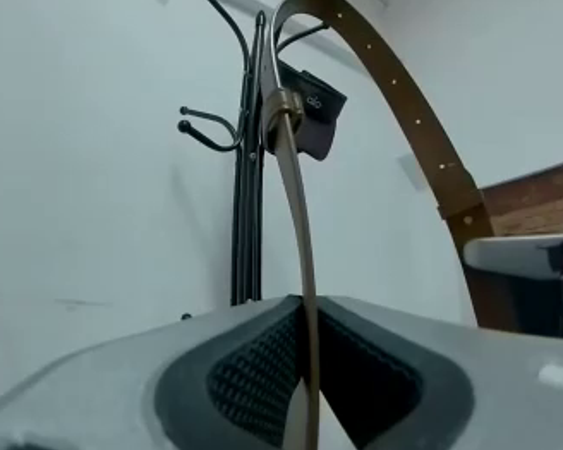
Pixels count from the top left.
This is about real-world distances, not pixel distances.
- how far apart the point at [520, 176] and the point at [98, 208]
- About 1.600 metres.
- Which of these two is further from the camera: the point at [98, 208], the point at [229, 201]?
- The point at [229, 201].
- whats closer to the camera the point at [520, 176] or the point at [249, 112]
- The point at [249, 112].
- Range to the point at [90, 284]?
- About 0.531 metres.
- What is the distance between the camera and the point at [447, 38]?
- About 1.140 metres.
- Let me check the distance from the point at [249, 112] to the point at [229, 201].
- About 0.337 metres.
